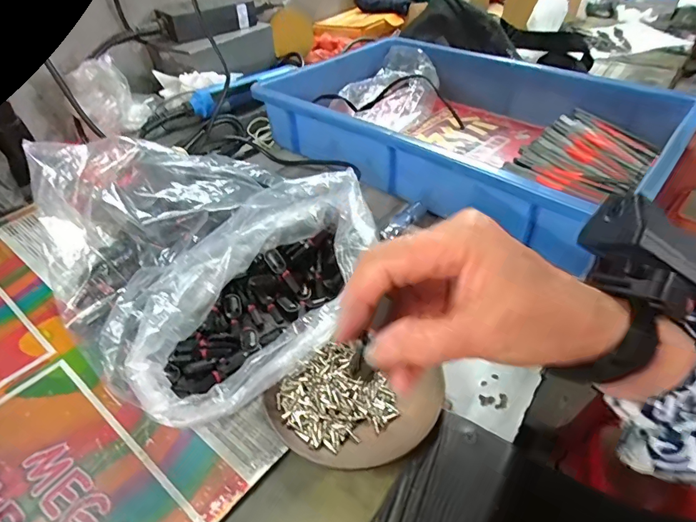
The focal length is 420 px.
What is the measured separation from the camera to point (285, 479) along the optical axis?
246mm

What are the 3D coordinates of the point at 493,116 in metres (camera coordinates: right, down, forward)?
(0.206, -0.205, 0.601)

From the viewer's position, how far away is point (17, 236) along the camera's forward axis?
431 mm

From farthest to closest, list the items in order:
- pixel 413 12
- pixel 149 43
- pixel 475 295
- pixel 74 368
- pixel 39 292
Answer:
pixel 413 12
pixel 149 43
pixel 39 292
pixel 74 368
pixel 475 295

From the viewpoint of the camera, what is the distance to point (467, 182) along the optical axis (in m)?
0.37

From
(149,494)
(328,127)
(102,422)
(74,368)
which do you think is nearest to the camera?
(149,494)

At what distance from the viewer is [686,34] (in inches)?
35.13

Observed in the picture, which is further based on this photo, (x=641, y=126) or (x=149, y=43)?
(x=149, y=43)

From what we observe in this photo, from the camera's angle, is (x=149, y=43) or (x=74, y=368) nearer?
(x=74, y=368)

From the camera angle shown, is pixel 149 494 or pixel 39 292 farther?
pixel 39 292

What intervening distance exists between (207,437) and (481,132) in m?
0.49

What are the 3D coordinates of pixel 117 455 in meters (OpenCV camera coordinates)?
(-0.142, 0.120, 0.260)

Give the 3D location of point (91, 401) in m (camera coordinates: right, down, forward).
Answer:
(-0.175, 0.096, 0.289)

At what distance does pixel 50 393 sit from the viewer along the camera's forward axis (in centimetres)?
29.4

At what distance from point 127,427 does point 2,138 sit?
0.37m

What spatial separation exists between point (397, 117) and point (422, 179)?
0.662ft

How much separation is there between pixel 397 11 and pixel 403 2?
0.02 meters

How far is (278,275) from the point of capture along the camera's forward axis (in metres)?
0.34

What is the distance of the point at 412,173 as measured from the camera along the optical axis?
1.369 feet

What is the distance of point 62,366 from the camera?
311 mm

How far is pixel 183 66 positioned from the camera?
590mm

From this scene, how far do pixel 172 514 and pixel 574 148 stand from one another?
0.48 meters

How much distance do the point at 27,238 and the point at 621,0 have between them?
1320mm
